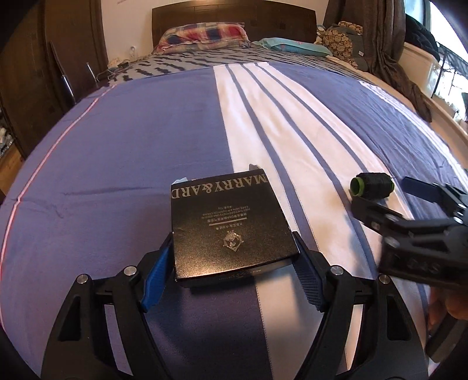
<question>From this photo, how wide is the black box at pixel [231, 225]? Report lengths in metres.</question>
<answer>about 0.067 m</answer>
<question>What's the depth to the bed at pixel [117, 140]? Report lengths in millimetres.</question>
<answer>about 221 mm</answer>
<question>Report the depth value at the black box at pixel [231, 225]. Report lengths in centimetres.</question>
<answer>about 10.3 cm</answer>
